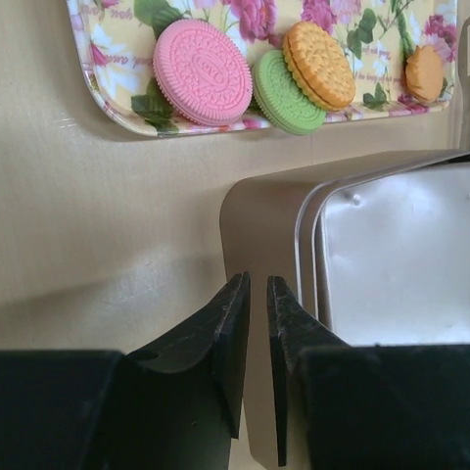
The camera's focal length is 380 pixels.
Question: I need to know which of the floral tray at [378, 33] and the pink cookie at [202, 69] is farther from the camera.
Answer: The floral tray.

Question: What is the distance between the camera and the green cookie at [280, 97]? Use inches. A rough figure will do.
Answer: 7 inches.

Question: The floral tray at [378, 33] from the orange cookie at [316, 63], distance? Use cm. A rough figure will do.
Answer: 10 centimetres.

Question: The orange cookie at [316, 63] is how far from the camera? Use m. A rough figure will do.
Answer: 0.19 metres.

